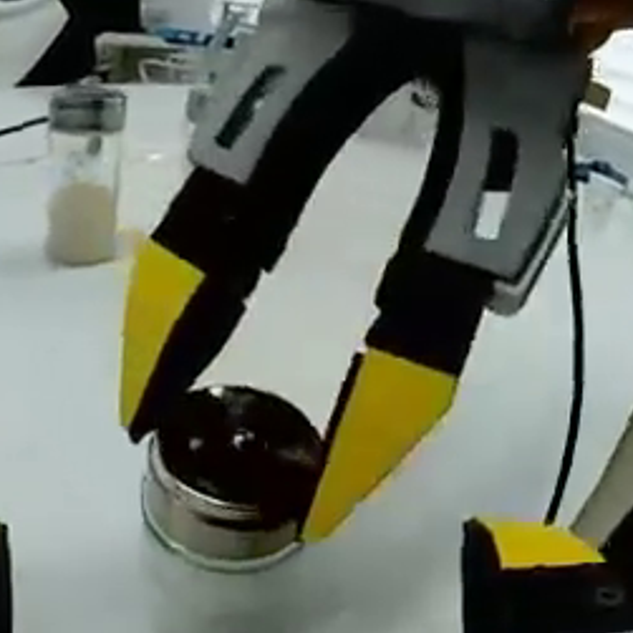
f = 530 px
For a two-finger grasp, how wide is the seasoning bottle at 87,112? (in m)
The width across the seasoning bottle at 87,112 works out to 0.048 m.

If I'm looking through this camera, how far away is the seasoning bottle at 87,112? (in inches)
The z-distance from the camera to the seasoning bottle at 87,112 is 12.7 in.

